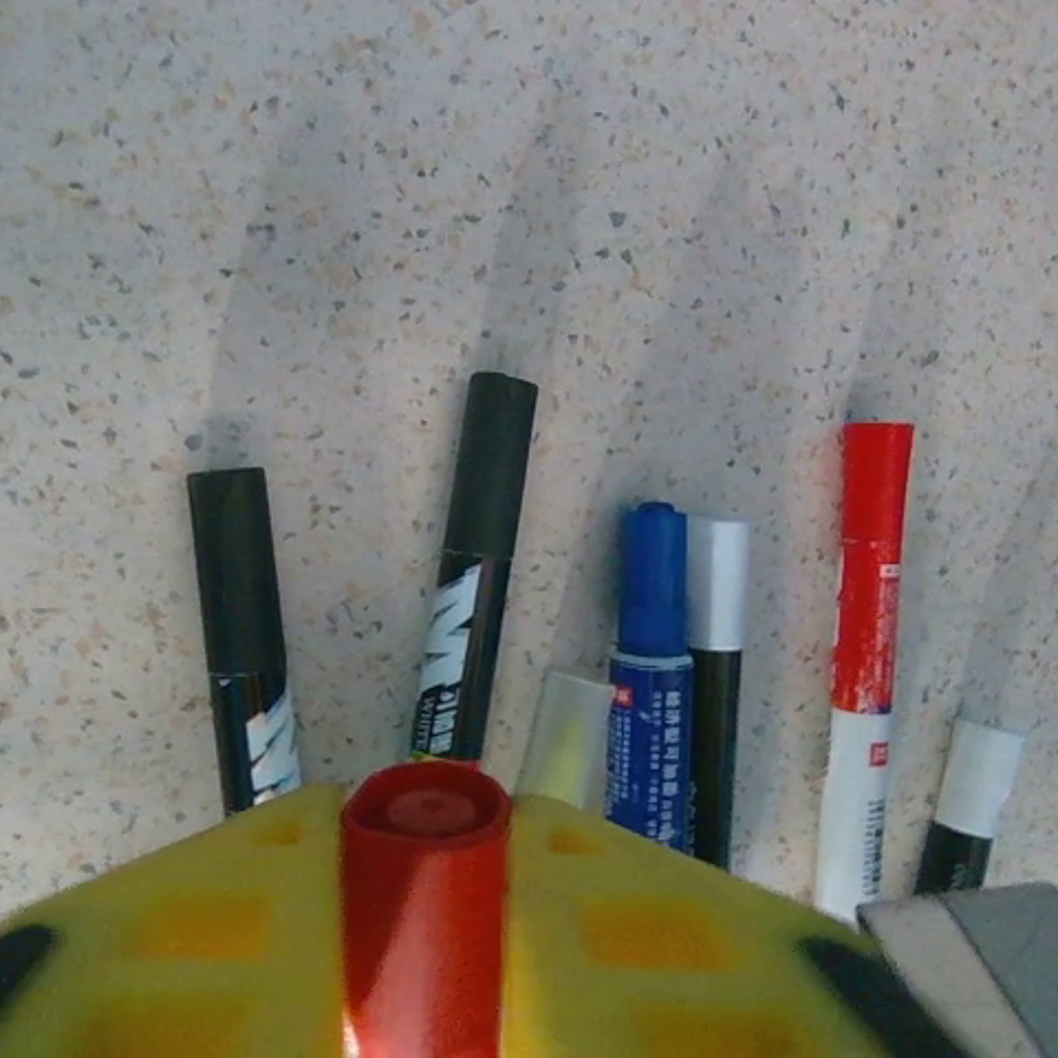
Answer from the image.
Q1. I'd like to know the width of the black cap at (497,424). Give it in centimeters.
A1. 1.5 centimeters or so.

Q2. how big is the red pen cap at (876,446) lengthwise
Give it in centimeters.
A2. I make the red pen cap at (876,446) about 3.0 centimeters.

Q3. Tell me the actual length of the black cap at (497,424). Give it in centimeters.
A3. Around 3.7 centimeters, longest side.

